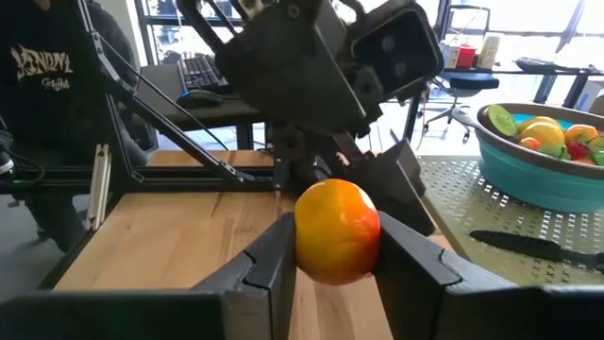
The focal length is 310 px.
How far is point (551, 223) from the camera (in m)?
0.335
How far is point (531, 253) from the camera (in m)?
0.297
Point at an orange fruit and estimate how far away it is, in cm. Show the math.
Position in the image: (336, 216)
Edges: (336, 179), (339, 283)
Size in pixels = √((339 - 336)² + (283 - 179)²) = 104 px
Physical size ≈ 3.1 cm
Distance from the camera = focal length × physical size / size in pixels = 310 × 3.1 / 104 = 9.2 cm
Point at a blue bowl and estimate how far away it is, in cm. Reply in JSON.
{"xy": [559, 184], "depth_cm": 31.8}
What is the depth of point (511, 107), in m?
0.445
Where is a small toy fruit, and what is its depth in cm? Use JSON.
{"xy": [544, 131], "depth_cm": 36.4}
